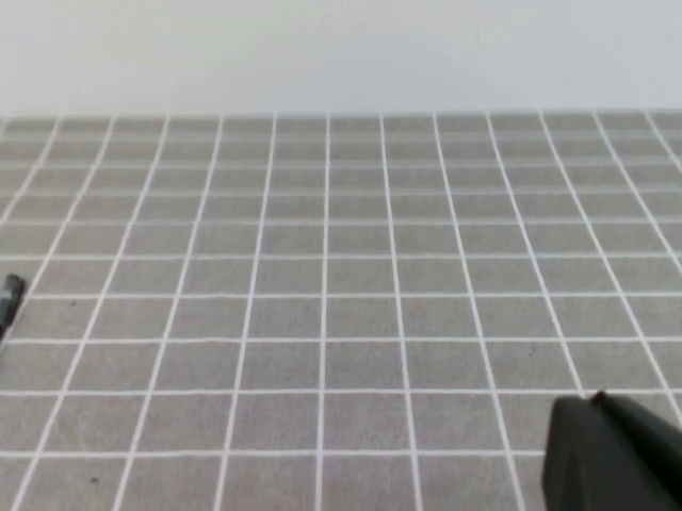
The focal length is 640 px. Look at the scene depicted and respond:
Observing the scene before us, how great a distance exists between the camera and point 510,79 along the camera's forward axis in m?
0.591

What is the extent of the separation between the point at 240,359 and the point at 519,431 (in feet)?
0.547

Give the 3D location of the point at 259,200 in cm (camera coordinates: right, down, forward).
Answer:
(-6.6, -5.7, 53.3)

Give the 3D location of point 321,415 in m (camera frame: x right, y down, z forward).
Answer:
(-0.010, 0.083, 0.364)

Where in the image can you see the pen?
[9,296]

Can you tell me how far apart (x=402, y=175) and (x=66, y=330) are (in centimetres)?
29.9

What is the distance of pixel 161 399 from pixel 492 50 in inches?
16.26

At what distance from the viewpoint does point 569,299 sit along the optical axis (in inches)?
17.57

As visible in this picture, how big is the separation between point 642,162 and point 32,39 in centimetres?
53.1

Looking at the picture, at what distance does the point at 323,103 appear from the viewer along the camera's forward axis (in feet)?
2.007

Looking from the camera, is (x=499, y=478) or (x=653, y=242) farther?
(x=653, y=242)

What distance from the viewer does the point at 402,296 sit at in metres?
0.450

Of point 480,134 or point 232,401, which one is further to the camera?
point 480,134

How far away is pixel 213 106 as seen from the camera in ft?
1.991

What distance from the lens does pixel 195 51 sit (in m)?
0.561

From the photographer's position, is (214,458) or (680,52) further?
(680,52)

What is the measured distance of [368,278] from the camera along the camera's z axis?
1.525 feet

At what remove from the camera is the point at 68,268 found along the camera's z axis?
46.2cm
